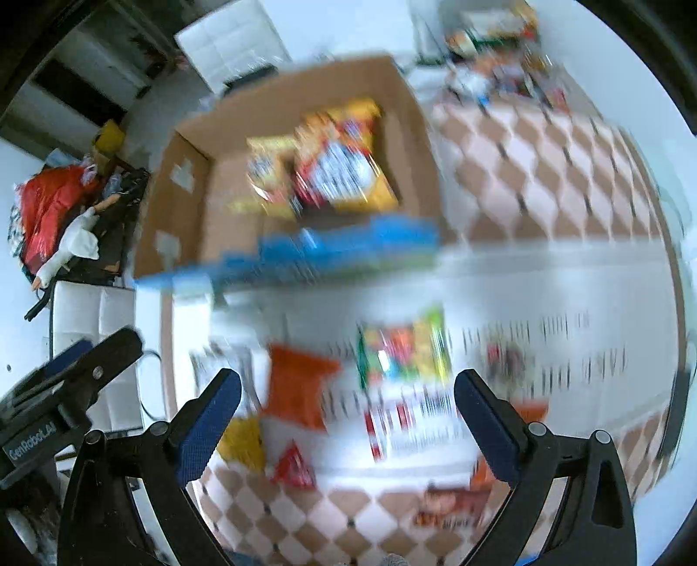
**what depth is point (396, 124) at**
34.3 centimeters

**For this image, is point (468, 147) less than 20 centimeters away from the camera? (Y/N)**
N

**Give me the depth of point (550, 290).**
26.6 centimeters

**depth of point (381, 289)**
32.0 centimeters

